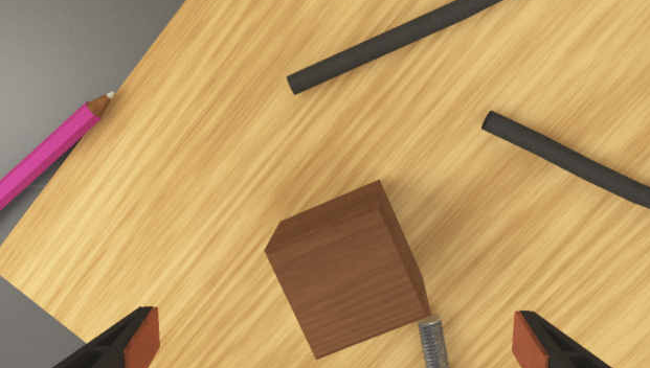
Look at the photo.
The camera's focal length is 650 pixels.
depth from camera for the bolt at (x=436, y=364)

Close to 211 millimeters.

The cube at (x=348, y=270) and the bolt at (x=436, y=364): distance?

Looks like 55 millimeters.

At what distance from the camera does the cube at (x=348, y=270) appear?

The cube at (x=348, y=270) sits about 180 millimeters away.

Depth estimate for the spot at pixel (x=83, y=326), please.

The spot at pixel (x=83, y=326) sits about 228 millimeters away.

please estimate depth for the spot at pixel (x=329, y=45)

Maybe 203 millimeters.

